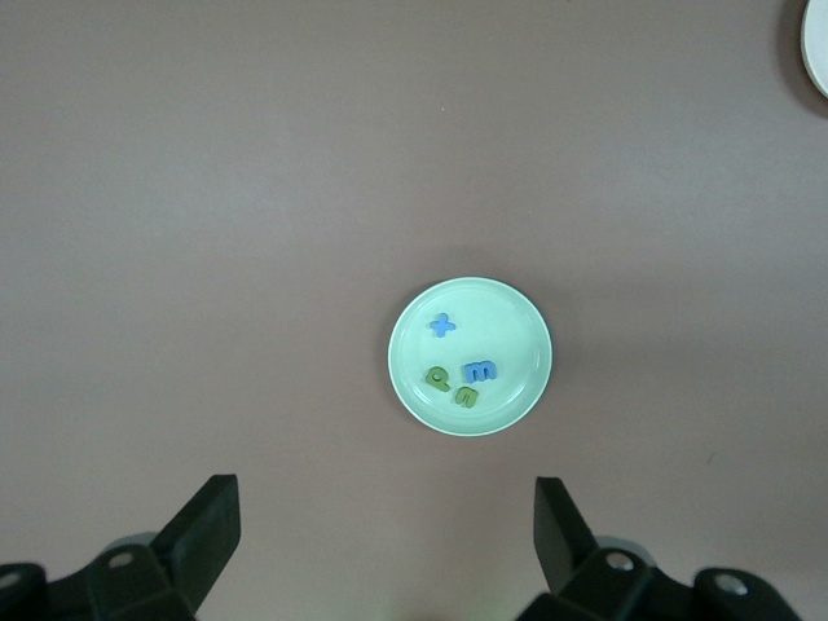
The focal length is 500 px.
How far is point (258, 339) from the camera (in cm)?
63.4
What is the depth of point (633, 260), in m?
0.622
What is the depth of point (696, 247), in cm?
62.1
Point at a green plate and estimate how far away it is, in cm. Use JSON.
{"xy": [470, 348], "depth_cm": 63.3}
